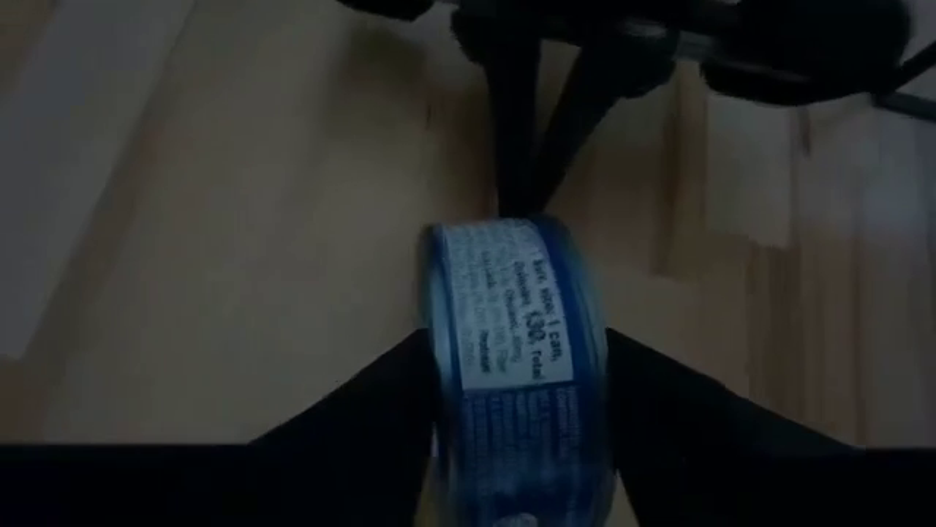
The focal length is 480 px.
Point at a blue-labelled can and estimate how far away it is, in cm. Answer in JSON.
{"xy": [512, 312], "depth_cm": 9.1}
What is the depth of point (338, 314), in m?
0.171
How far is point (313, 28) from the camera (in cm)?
20.6
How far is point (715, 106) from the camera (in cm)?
22.5
